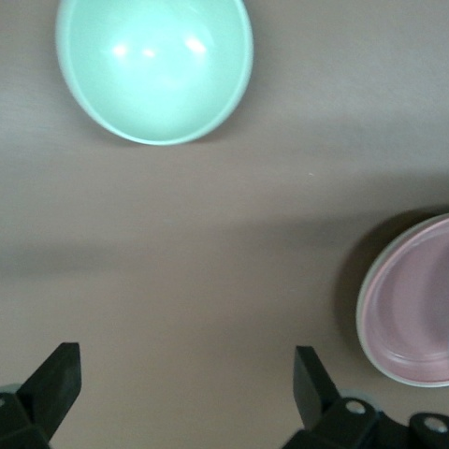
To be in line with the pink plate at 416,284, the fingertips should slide 22.3 cm to the right.
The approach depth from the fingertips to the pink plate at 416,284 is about 20.8 cm.
